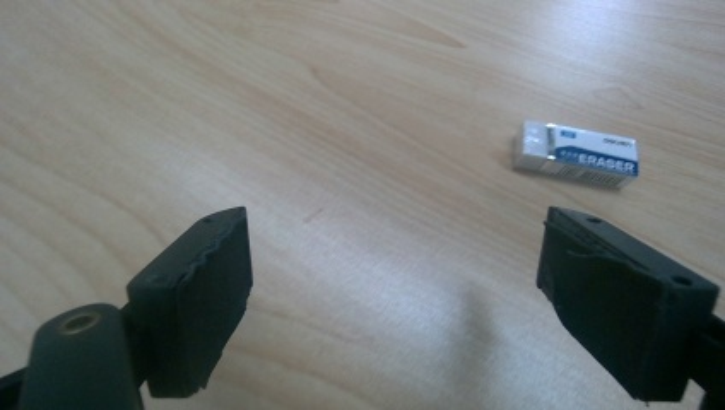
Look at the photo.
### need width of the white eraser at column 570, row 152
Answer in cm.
1.9 cm

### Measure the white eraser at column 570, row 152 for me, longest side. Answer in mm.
44 mm

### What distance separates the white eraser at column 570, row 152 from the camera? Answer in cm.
14.0 cm

